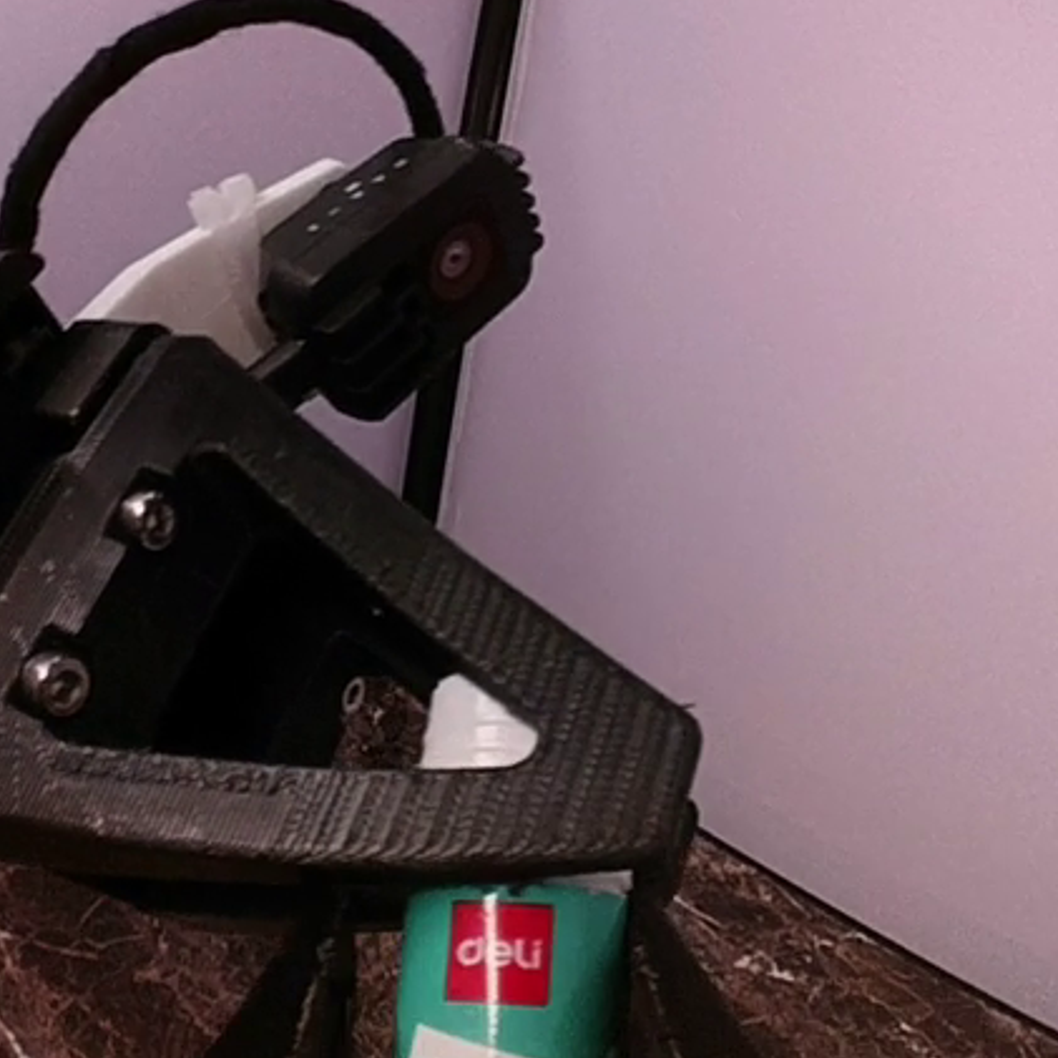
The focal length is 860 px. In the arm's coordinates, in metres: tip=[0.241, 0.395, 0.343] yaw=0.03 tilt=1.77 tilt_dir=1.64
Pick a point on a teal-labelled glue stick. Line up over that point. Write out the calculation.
Teal-labelled glue stick: at (511, 996)
Going straight down, the gripper lands at: (482, 922)
Gap right in the picture ≈ 0.001 m
Gap up in the picture ≈ -0.018 m
Picture right, in the arm's axes = (cos(yaw), sin(yaw)) = (cos(0.03), sin(0.03)) = (1.000, 0.030)
Picture up, in the arm's axes = (-sin(yaw), cos(yaw)) = (-0.030, 1.000)
Move = gap right * picture right + gap up * picture up = 0.001 * (1.000, 0.030) + (-0.018) * (-0.030, 1.000) = (0.002, -0.018) m
Target = tip + move = (0.241, 0.395) + (0.002, -0.018) = (0.243, 0.377) m
Length of the move = sqrt(0.002^2 + (-0.018)^2) = 0.018 m
Lined up before the move (within 0.02 m)? 0.018 < 0.02, so yes
